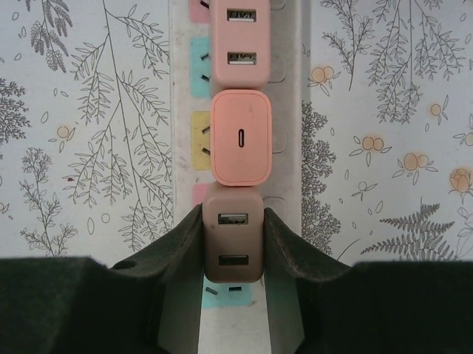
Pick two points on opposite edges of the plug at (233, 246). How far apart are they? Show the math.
Real size ≈ 4.1 cm
Edges: (233, 187), (233, 282)
Apparent size = 282 − 187 = 95 px
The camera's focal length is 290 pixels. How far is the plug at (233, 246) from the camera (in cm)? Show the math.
Depth = focal length × real size / apparent size = 290 × 4.1 / 95 = 12.5 cm
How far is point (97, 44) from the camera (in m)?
0.187
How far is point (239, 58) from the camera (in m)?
0.124
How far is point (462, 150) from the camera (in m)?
0.220
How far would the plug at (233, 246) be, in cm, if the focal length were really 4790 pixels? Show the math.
Depth = focal length × real size / apparent size = 4790 × 4.1 / 95 = 206.7 cm
